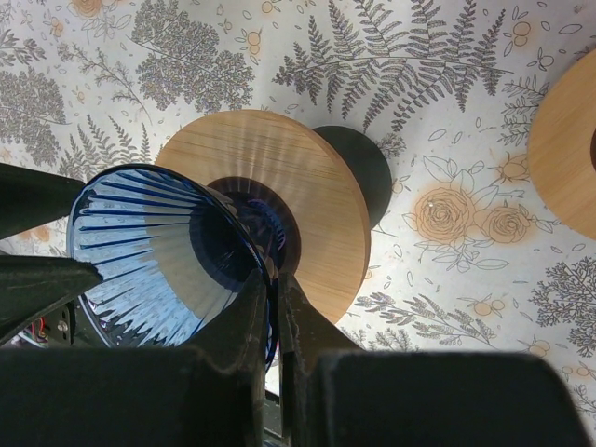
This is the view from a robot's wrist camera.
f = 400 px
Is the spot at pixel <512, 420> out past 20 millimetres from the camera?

yes

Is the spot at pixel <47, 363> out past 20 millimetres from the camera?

yes

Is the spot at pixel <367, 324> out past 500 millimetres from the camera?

no

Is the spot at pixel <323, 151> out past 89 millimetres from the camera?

yes

